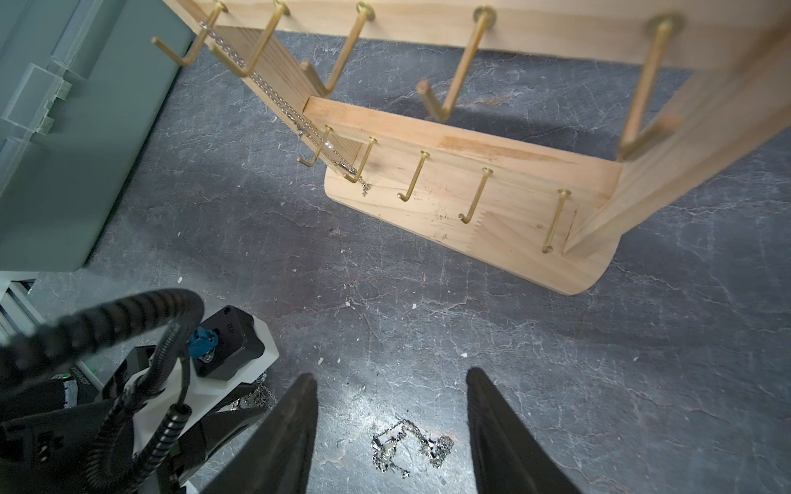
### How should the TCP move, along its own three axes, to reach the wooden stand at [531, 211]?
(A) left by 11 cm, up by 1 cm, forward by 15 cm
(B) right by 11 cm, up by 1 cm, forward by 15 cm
(B)

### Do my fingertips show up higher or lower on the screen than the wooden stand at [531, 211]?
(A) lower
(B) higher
(A)

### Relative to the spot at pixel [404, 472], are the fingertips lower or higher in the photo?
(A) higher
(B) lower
(A)

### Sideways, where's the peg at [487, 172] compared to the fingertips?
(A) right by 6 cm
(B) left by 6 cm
(A)

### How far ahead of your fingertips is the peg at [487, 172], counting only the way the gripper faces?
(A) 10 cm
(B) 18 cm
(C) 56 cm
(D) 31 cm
(A)

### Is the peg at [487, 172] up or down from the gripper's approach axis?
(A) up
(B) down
(A)

